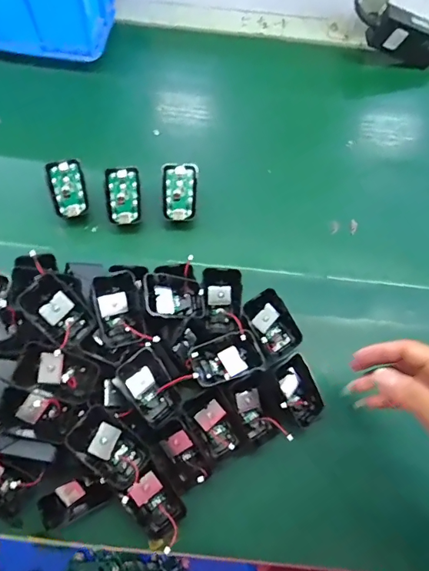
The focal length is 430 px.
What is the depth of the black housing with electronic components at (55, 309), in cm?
41.0
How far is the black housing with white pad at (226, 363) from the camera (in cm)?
43.6
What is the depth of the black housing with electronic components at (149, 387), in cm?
42.0
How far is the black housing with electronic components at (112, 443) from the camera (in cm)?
38.7
